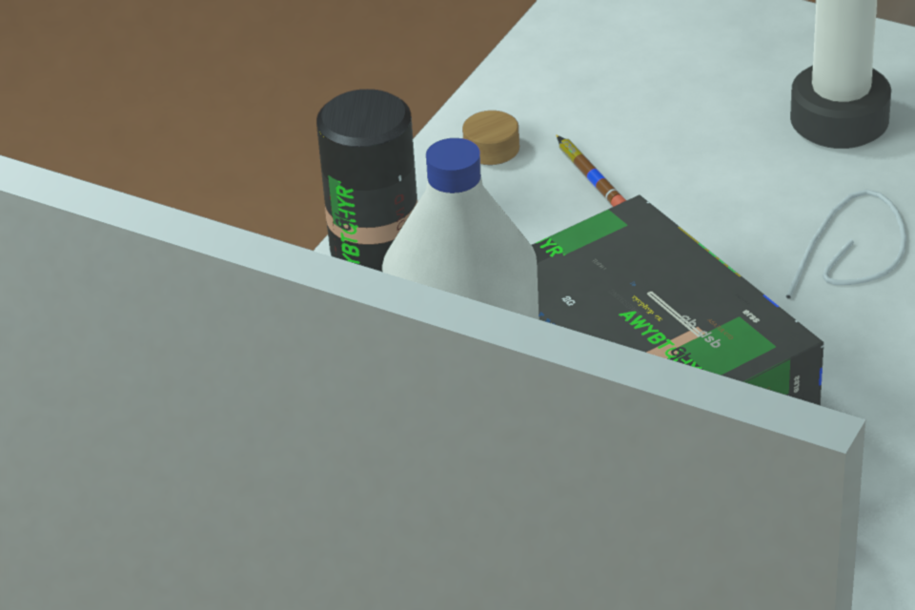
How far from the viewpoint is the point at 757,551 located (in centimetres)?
96.9

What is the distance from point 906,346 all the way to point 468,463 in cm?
76.2

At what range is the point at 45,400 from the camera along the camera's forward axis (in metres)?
1.138

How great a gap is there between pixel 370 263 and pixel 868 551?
1.401 ft

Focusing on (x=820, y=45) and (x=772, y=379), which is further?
(x=820, y=45)

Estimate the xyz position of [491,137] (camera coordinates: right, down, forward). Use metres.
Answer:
(0.025, -0.125, 1.889)

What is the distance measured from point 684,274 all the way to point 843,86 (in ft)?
0.922

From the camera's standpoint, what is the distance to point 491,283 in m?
1.407

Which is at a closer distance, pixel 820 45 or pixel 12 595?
pixel 12 595

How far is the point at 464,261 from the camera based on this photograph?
140.1cm

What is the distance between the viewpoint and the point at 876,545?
1.577m

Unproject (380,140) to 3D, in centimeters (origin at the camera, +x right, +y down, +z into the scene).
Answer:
(-5.2, -11.2, 172.8)

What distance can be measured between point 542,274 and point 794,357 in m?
0.182

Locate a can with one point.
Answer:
(366,172)

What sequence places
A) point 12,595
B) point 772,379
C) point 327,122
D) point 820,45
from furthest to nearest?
point 820,45 → point 327,122 → point 772,379 → point 12,595

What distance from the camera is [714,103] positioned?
6.385ft

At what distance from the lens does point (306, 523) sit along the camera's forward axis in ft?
3.602

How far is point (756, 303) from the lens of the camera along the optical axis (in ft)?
5.395
